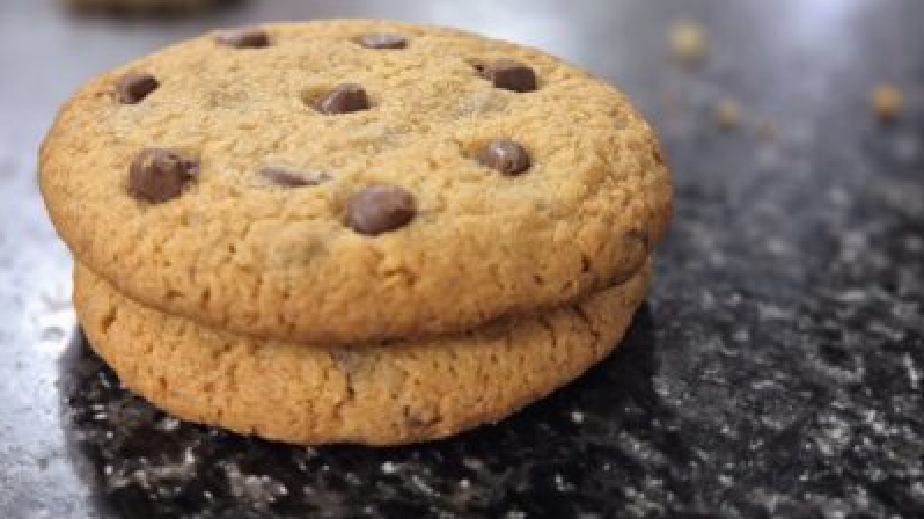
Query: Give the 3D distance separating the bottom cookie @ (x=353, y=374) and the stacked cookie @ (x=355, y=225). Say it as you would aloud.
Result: sixteen millimetres
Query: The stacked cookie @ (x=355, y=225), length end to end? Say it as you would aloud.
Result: sixty-eight millimetres
